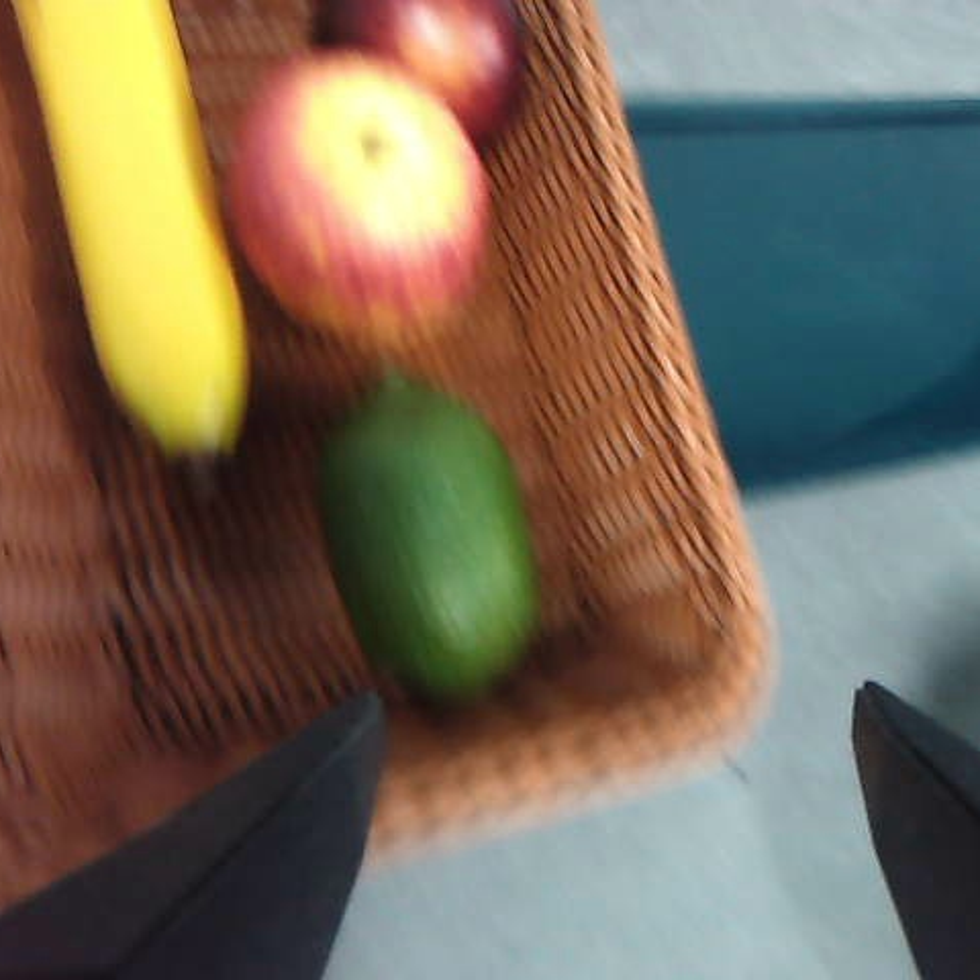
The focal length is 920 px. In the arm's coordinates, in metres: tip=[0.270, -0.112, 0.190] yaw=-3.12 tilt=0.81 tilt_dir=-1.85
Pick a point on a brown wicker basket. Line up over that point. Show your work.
Brown wicker basket: pixel (699, 574)
Spot straight below the gripper: (486, 794)
Error right in the picture ≈ 0.056 m
Error up in the picture ≈ 0.060 m
Picture right, in the arm's axes = (cos(yaw), sin(yaw)) = (cos(-3.12), sin(-3.12)) = (-1.000, -0.022)
Picture up, in the arm's axes = (-sin(yaw), cos(yaw)) = (0.022, -1.000)
Move = error right * picture right + error up * picture up = 0.056 * (-1.000, -0.022) + 0.060 * (0.022, -1.000) = (-0.055, -0.061) m
Target = tip + move = (0.270, -0.112) + (-0.055, -0.061) = (0.215, -0.173) m
Length of the move = sqrt((-0.055)^2 + (-0.061)^2) = 0.082 m
Already lined up (within 0.02 m)? 0.082 >= 0.02, so no
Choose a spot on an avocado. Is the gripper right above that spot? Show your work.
Avocado: pixel (427, 535)
Spot straight below the gripper: (486, 794)
Error right in the picture ≈ -0.020 m
Error up in the picture ≈ 0.061 m
Picture right, in the arm's axes = (cos(yaw), sin(yaw)) = (cos(-3.12), sin(-3.12)) = (-1.000, -0.022)
Picture up, in the arm's axes = (-sin(yaw), cos(yaw)) = (0.022, -1.000)
Move = error right * picture right + error up * picture up = -0.020 * (-1.000, -0.022) + 0.061 * (0.022, -1.000) = (0.021, -0.061) m
Target = tip + move = (0.270, -0.112) + (0.021, -0.061) = (0.291, -0.173) m
Length of the move = sqrt(0.021^2 + (-0.061)^2) = 0.065 m
Lined up (within 0.02 m)? 0.065 >= 0.02, so no
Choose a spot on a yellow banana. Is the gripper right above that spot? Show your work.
Yellow banana: pixel (139, 227)
Spot straight below the gripper: (486, 794)
Error right in the picture ≈ -0.099 m
Error up in the picture ≈ 0.138 m
Picture right, in the arm's axes = (cos(yaw), sin(yaw)) = (cos(-3.12), sin(-3.12)) = (-1.000, -0.022)
Picture up, in the arm's axes = (-sin(yaw), cos(yaw)) = (0.022, -1.000)
Move = error right * picture right + error up * picture up = -0.099 * (-1.000, -0.022) + 0.138 * (0.022, -1.000) = (0.102, -0.136) m
Target = tip + move = (0.270, -0.112) + (0.102, -0.136) = (0.372, -0.248) m
Length of the move = sqrt(0.102^2 + (-0.136)^2) = 0.170 m
Lined up (within 0.02 m)? 0.170 >= 0.02, so no
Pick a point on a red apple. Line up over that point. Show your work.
Red apple: pixel (358, 194)
Spot straight below the gripper: (486, 794)
Error right in the picture ≈ -0.046 m
Error up in the picture ≈ 0.144 m
Picture right, in the arm's axes = (cos(yaw), sin(yaw)) = (cos(-3.12), sin(-3.12)) = (-1.000, -0.022)
Picture up, in the arm's axes = (-sin(yaw), cos(yaw)) = (0.022, -1.000)
Move = error right * picture right + error up * picture up = -0.046 * (-1.000, -0.022) + 0.144 * (0.022, -1.000) = (0.049, -0.143) m
Target = tip + move = (0.270, -0.112) + (0.049, -0.143) = (0.319, -0.255) m
Length of the move = sqrt(0.049^2 + (-0.143)^2) = 0.151 m
Already lined up (within 0.02 m)? 0.151 >= 0.02, so no
